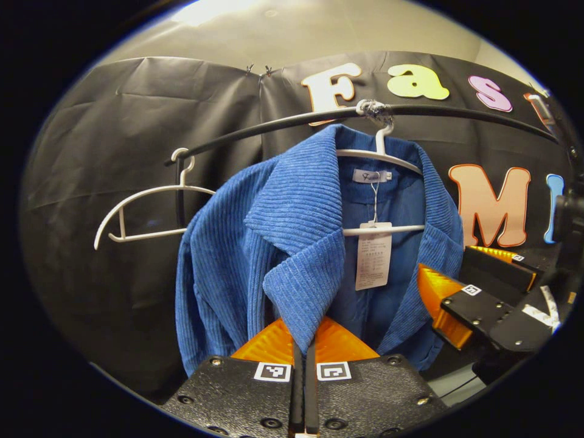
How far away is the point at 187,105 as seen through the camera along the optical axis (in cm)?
51.6

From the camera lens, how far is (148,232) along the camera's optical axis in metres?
0.427

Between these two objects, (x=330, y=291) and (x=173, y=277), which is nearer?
(x=330, y=291)

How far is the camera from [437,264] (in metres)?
0.161

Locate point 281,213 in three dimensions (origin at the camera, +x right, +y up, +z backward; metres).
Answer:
(-0.006, 0.004, -0.118)

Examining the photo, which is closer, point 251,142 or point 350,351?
point 350,351

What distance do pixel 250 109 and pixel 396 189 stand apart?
829 mm

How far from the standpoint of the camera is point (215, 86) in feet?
1.959

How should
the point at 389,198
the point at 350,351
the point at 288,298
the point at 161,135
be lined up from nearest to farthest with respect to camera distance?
the point at 350,351
the point at 288,298
the point at 389,198
the point at 161,135

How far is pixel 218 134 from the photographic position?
629 millimetres

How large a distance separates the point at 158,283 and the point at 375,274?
548 millimetres

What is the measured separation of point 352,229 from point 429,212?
0.093 m

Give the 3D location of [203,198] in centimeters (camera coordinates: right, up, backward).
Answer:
(-29.3, 7.8, -59.2)

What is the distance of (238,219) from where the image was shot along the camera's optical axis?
15.3cm

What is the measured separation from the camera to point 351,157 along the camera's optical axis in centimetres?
19.0

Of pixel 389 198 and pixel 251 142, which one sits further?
pixel 251 142

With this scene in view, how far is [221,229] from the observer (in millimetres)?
149

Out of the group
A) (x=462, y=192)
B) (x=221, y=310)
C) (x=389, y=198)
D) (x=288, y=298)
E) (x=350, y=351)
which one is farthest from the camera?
(x=462, y=192)

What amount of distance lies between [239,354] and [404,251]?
0.704 feet

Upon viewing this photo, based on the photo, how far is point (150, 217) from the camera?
0.434 metres

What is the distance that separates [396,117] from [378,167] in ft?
1.606

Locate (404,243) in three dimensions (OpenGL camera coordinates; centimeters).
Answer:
(13.7, -3.3, -20.7)

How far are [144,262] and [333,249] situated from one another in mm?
535
